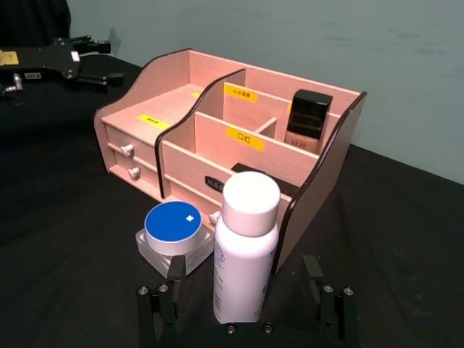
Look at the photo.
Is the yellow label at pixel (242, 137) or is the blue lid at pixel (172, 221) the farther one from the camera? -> the yellow label
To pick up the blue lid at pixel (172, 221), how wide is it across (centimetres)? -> 5.2 cm
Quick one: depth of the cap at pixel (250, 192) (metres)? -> 0.170 m
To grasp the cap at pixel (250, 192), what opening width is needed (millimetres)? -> 32 mm
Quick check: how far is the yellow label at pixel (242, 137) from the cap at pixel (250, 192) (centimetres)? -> 15.6 cm
